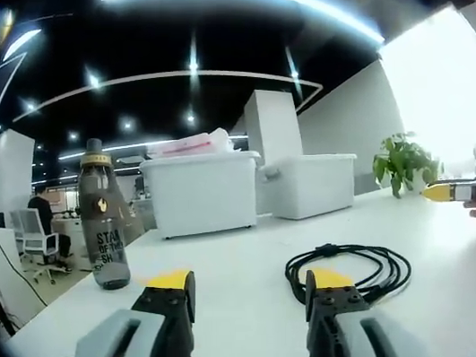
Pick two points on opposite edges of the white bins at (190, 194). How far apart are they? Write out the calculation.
Physical size ≈ 36.2 cm
Edge pixels: (152, 199), (255, 187)
Apparent size = √((255 - 152)² + (199 - 187)²) = 104 px
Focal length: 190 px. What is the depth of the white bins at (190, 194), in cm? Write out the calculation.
Distance = focal length · physical size / apparent size = 190 · 36.2 / 104 = 66.1 cm
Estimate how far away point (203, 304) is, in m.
0.190
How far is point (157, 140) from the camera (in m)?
4.602
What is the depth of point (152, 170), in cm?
56.6
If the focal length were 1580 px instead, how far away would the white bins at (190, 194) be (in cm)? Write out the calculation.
Distance = focal length · physical size / apparent size = 1580 · 36.2 / 104 = 550.0 cm
